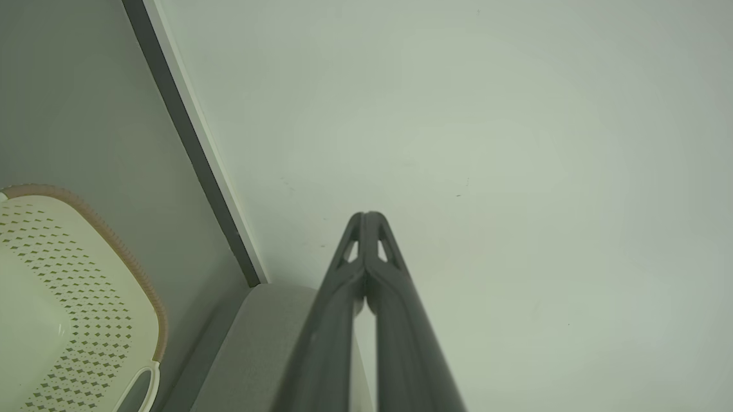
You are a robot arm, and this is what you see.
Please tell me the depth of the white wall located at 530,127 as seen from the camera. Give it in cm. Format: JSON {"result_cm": 62}
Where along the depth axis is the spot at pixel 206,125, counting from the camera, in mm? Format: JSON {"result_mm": 665}
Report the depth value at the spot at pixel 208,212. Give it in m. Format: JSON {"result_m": 0.79}
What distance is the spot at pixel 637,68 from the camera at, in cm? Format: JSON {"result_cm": 54}
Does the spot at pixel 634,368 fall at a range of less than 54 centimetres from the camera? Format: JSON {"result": false}
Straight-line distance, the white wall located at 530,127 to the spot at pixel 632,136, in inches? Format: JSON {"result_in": 8}
